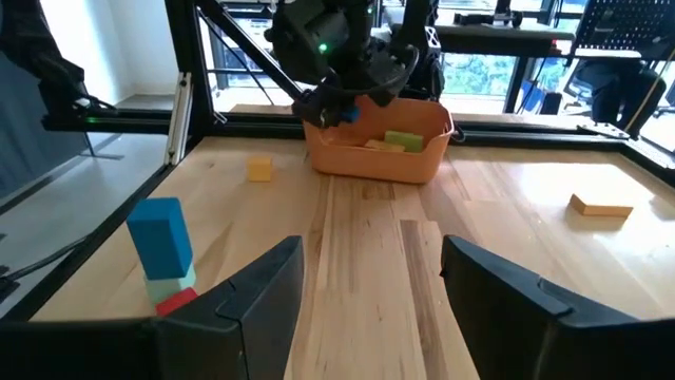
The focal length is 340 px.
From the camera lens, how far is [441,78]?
1.813 ft

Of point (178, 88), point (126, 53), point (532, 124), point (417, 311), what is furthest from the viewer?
point (126, 53)

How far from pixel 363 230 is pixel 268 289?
321 millimetres

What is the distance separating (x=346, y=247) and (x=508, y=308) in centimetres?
29.8

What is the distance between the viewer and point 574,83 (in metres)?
2.383

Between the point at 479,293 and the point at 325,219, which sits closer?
the point at 479,293

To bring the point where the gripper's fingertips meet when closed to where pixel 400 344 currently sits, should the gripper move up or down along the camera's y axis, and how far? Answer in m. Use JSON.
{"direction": "down", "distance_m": 0.103}

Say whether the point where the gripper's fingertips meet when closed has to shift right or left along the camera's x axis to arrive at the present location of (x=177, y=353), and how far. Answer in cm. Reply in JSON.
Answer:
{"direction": "left", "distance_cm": 3.1}

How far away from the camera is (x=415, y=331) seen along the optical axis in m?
0.278

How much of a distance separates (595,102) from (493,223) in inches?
97.74

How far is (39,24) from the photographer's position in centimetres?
52.4

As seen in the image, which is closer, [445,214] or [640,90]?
[445,214]

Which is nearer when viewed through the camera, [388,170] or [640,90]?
[388,170]

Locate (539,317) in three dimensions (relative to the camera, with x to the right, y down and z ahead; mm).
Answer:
(35, 22, 60)

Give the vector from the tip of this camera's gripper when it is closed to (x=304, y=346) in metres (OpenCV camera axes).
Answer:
(-0.041, 0.102, 0.154)

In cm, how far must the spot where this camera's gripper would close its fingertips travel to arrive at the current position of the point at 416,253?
26.1

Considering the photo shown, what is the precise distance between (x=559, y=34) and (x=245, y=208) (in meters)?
0.896

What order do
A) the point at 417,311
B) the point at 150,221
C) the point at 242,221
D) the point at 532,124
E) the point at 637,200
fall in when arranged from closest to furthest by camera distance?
the point at 150,221
the point at 417,311
the point at 242,221
the point at 637,200
the point at 532,124

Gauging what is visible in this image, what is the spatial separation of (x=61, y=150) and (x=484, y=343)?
281.4 cm

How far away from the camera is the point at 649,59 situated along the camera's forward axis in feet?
6.276

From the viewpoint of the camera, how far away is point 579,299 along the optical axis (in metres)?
0.065

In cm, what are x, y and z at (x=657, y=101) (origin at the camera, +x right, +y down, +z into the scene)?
(197.3, -55.7, 214.1)

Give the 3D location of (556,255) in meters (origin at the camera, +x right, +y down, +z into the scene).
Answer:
(0.225, 0.070, 0.361)

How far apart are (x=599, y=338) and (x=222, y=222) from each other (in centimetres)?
38.7

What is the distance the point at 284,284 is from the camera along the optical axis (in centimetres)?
8.2

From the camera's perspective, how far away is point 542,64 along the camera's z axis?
2550 mm

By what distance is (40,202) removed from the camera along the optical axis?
1898 millimetres
